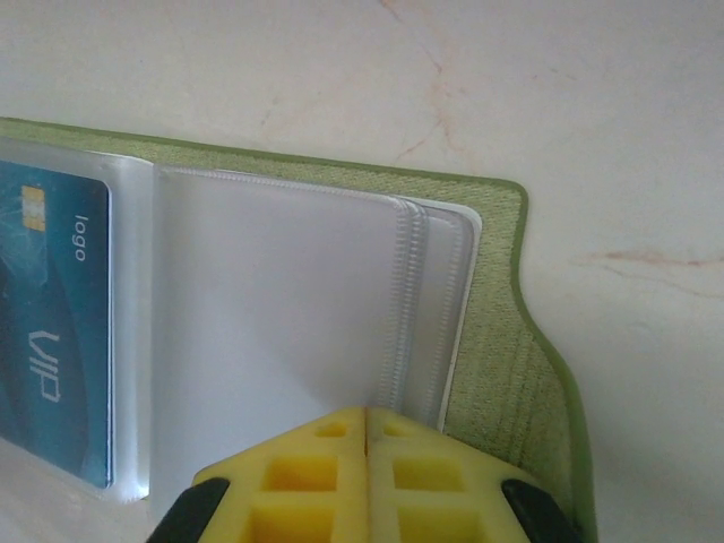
Has the open card holder seen at (503, 328) got more than 0.1 metres of space between it and the camera? Answer yes or no.
no
How far apart are the point at (235, 130) and the open card holder seen at (503, 328) in real space, point to point? Reply in plain English.
~0.073 metres
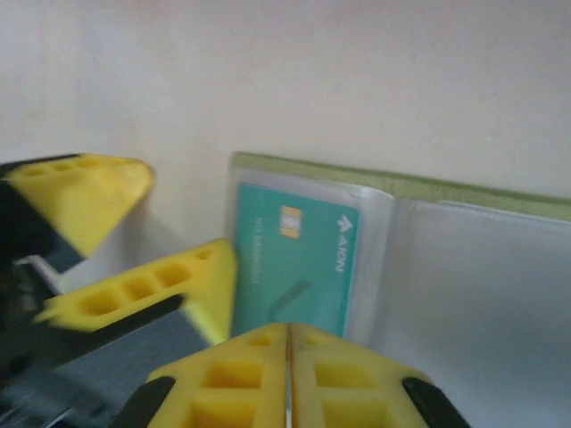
Has the holder seen at (401, 183) got more than 0.2 metres of space between it and the camera? Answer yes or no.
no
How far apart are the point at (79, 175) and the teal credit card seen at (294, 245) in real space, point to point? Reply in plain English.
~0.121 metres
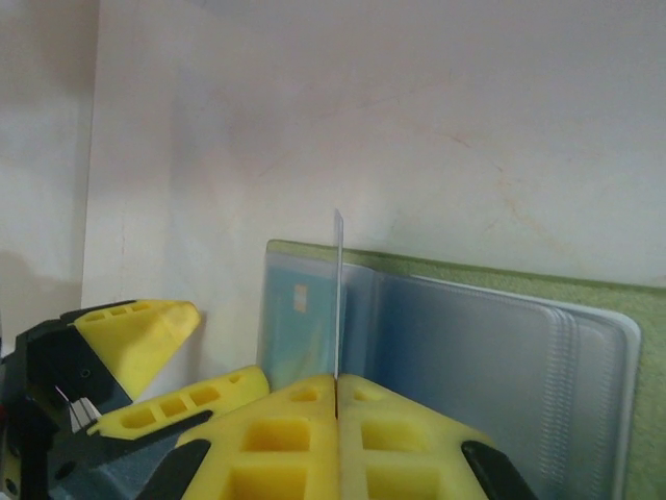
Has the open card holder seen at (489, 279) got more than 0.27 metres of space between it and the camera? Answer yes or no.
no
How far apart are the open card holder seen at (489, 279) and the point at (302, 195) in real space, point to point? Reply in plain English.
~0.094 metres
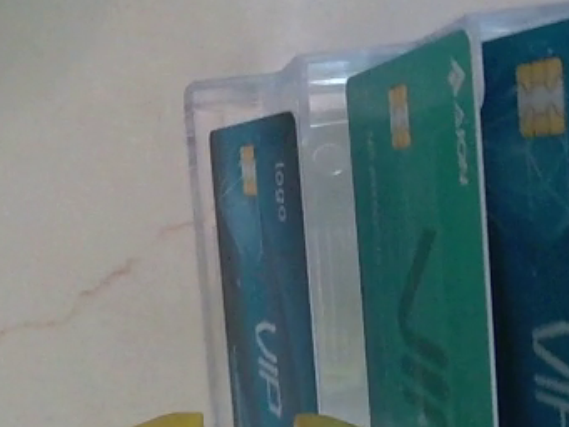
Has the small blue card seen at (266, 294) got more than 0.3 metres of space between it and the camera? Answer yes or no.
no
How far apart are the point at (90, 277) and the point at (187, 234) in real space, point to point? Reply in plain English.
~0.029 metres
